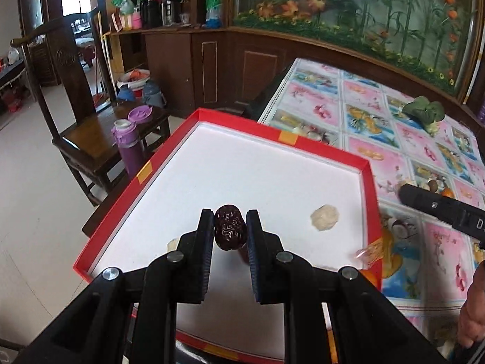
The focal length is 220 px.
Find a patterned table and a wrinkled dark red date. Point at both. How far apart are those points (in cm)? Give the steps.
Patterned table: pixel (365, 119), depth ≈ 39.2 cm
Wrinkled dark red date: pixel (229, 226), depth ≈ 11.3 cm
Difference in the image plane ≈ 31.6 cm
Depth difference = 39.2 - 11.3 = 27.9 cm
Total distance = √(difference in the image plane² + depth difference²) = √(31.6² + 27.9²) = 42.2 cm
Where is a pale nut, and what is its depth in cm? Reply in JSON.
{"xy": [325, 218], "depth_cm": 19.4}
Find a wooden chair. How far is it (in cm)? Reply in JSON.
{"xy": [99, 133], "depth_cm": 74.7}
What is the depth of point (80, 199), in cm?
106.1
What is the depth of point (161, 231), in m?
0.19
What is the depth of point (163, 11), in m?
1.28
